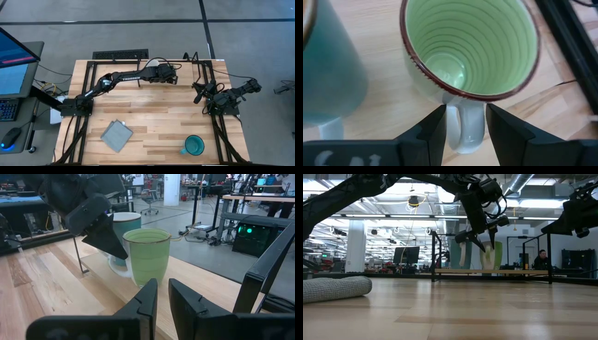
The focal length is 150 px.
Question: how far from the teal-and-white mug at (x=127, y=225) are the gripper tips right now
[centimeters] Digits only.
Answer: 24.0

